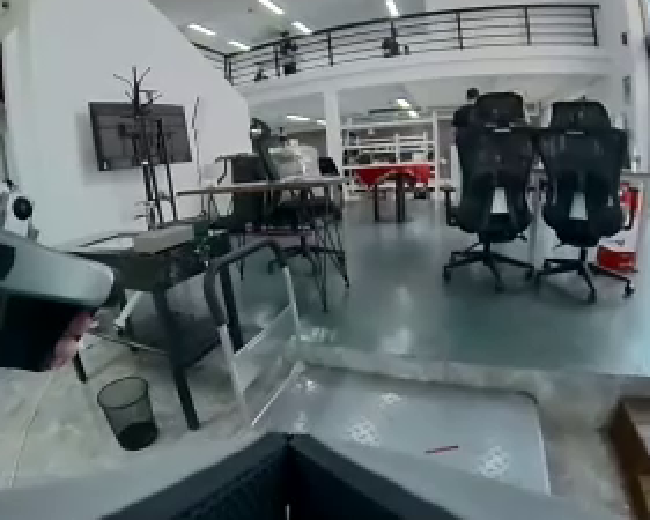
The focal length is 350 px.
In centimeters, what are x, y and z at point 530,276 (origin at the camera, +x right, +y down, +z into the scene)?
(144.8, 10.8, 229.1)

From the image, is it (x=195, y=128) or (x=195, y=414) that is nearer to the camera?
(x=195, y=414)

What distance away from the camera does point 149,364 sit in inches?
77.81

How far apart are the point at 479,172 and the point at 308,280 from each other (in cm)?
134.3

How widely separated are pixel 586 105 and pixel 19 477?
3.180 m

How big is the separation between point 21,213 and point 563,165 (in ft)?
7.444

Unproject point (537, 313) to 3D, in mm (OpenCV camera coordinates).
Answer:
(1166, 284, 1762)

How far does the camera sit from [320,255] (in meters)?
2.906

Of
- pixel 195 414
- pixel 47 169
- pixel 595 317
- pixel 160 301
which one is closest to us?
pixel 160 301

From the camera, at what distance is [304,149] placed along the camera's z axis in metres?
4.011

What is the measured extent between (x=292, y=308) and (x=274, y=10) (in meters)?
8.397

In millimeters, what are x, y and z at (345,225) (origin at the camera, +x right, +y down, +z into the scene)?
(266, -437, 4387)

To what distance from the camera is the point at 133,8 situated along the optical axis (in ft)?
10.105

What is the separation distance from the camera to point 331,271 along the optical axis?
264.5cm

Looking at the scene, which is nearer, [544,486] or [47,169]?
[544,486]

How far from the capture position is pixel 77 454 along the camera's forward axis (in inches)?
47.77

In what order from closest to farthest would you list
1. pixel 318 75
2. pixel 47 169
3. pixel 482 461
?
pixel 482 461
pixel 47 169
pixel 318 75

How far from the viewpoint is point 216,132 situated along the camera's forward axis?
4.605m

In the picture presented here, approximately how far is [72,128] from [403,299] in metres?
3.151

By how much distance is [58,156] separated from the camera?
8.144 feet

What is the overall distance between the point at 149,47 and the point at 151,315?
3333 millimetres

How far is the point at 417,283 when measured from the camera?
231.0 cm

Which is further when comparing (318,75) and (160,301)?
(318,75)
